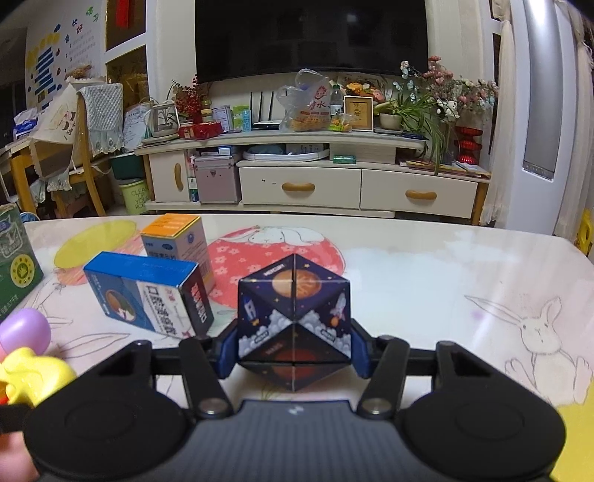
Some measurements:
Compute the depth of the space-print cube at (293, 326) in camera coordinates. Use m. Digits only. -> 0.105
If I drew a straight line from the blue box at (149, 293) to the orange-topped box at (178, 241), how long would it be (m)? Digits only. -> 0.038
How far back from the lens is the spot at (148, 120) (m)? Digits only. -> 1.182
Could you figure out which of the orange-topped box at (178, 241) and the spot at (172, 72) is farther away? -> spot at (172, 72)
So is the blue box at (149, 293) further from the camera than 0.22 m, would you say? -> no
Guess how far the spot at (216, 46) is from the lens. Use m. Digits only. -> 1.048
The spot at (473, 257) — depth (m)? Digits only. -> 0.236
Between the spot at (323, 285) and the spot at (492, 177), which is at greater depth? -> spot at (492, 177)
